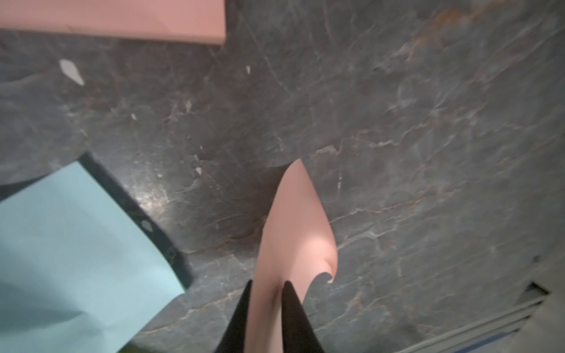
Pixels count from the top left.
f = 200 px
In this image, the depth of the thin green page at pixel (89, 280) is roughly 8 cm.
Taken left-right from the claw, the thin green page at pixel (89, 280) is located 8 cm left.
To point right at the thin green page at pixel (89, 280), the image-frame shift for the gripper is up.
